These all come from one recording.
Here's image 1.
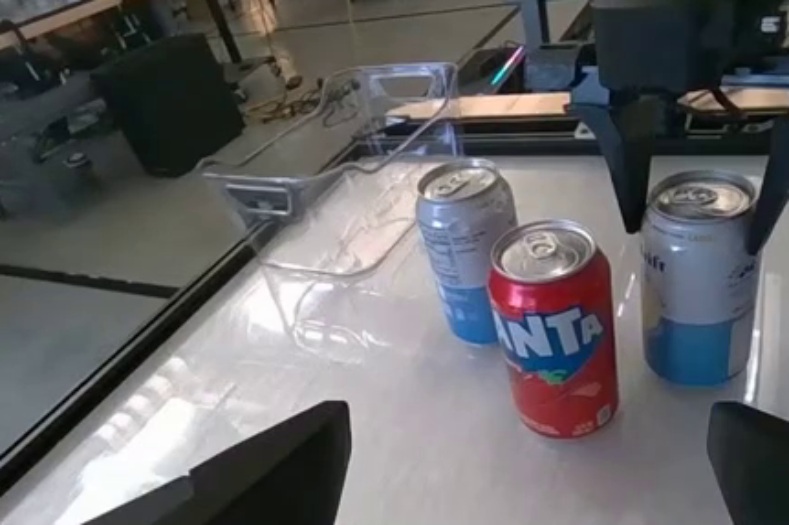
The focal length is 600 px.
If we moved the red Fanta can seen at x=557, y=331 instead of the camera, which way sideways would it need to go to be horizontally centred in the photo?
left
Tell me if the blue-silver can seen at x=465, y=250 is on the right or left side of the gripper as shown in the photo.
left
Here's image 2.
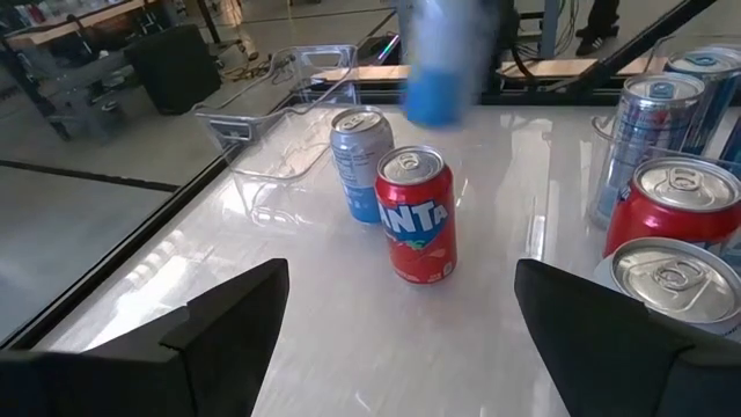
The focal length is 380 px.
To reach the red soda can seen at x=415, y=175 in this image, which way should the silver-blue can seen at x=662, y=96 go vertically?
down
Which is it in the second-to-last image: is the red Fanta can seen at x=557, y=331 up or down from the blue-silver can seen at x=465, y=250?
down
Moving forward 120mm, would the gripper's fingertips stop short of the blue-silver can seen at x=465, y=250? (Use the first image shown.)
yep
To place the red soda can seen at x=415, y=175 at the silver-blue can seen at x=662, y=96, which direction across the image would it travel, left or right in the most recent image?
right
